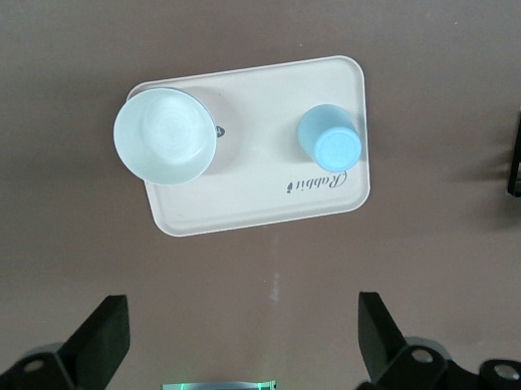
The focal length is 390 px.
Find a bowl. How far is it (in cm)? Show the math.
Pixel: (165, 136)
Edges: (113, 136), (216, 136)
Size in pixels = 216 - 113 = 103 px
True size ≈ 12.0 cm
Distance = focal length · true size / size in pixels = 390 · 12.0 / 103 = 45.4 cm
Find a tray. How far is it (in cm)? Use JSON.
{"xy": [247, 211], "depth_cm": 56.0}
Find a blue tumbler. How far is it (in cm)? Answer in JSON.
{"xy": [330, 138], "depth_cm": 44.4}
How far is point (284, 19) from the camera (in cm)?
48.3
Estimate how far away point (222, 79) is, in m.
0.500
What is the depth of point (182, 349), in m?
0.630
